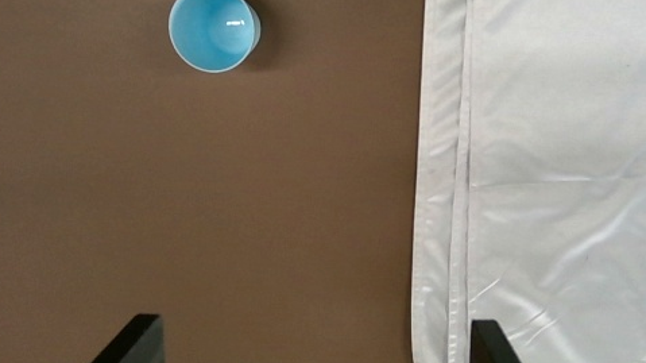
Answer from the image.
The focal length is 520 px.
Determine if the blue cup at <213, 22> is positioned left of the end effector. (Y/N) Y
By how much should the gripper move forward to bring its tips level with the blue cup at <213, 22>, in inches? Around 15.1in to go.
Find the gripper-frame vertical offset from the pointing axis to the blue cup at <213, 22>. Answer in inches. The gripper should go 6.1in up.
